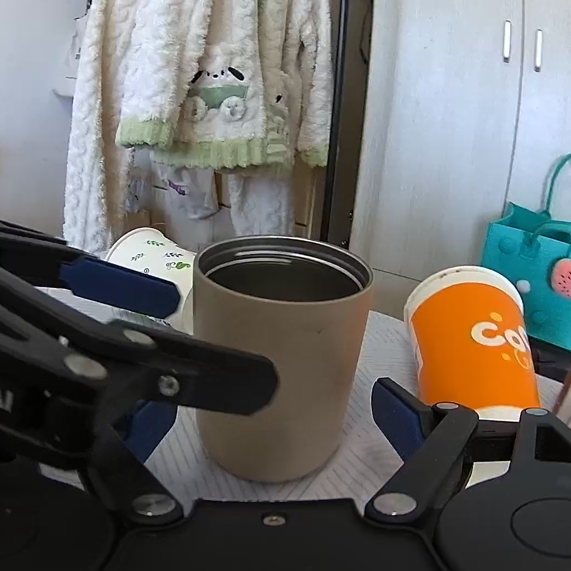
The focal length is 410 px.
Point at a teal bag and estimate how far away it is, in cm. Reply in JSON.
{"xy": [570, 277], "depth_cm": 54.8}
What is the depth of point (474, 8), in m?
0.638
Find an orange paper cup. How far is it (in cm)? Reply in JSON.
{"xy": [463, 317], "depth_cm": 21.4}
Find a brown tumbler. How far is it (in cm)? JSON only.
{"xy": [302, 319], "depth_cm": 13.6}
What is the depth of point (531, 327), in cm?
64.7
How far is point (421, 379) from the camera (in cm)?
21.9
